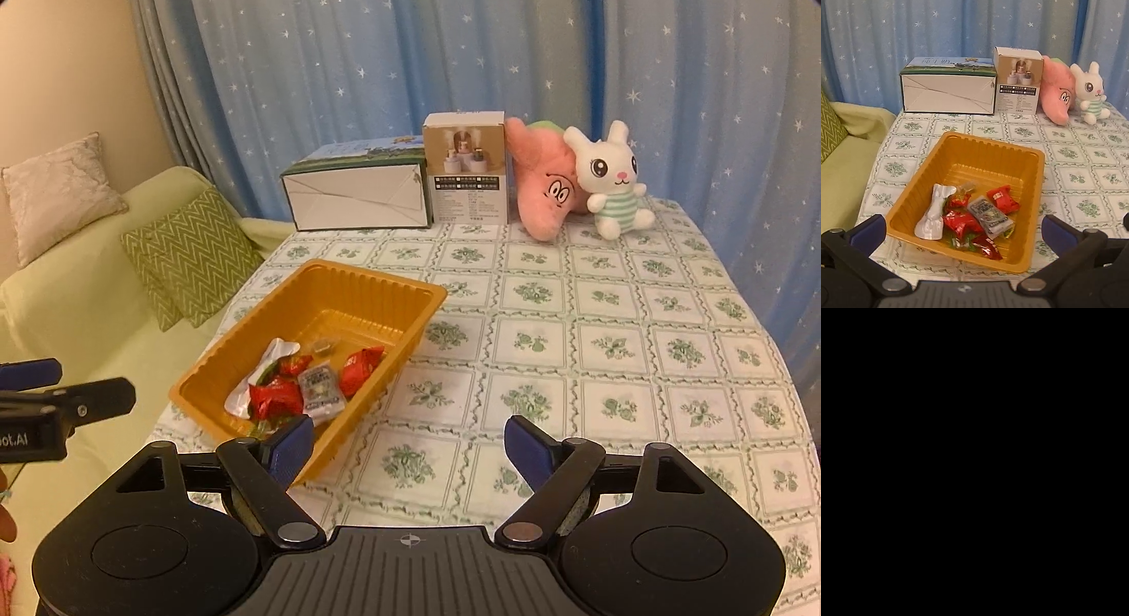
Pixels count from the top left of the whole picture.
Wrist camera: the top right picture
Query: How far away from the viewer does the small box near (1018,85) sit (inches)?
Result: About 26.5 inches.
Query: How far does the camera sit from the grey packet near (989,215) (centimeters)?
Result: The camera is 38.3 centimeters from the grey packet near (989,215).
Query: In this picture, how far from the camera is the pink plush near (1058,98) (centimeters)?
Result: Roughly 68.4 centimeters from the viewpoint.
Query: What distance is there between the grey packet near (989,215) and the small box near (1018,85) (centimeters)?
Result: Close to 43.2 centimeters.
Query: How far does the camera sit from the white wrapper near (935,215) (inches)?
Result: Maybe 15.0 inches.
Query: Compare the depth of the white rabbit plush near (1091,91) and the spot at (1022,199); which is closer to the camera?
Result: The spot at (1022,199) is nearer.
